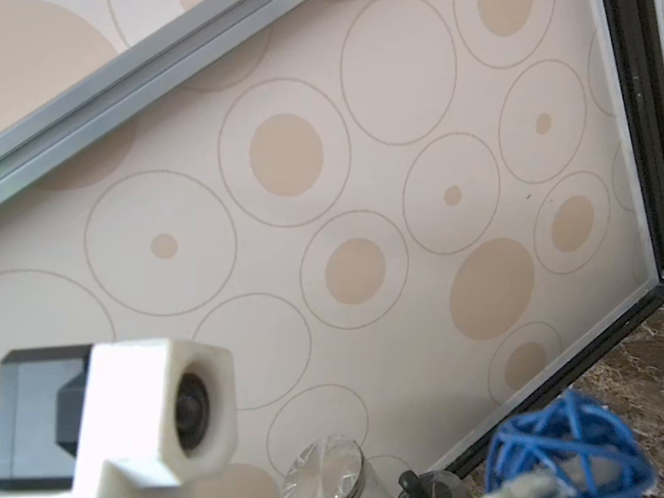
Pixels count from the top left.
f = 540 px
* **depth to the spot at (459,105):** 47.7 cm.
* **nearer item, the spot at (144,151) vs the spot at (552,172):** The spot at (144,151).
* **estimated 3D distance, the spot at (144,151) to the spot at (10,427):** 30.2 cm.
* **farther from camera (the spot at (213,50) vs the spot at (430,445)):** The spot at (430,445).
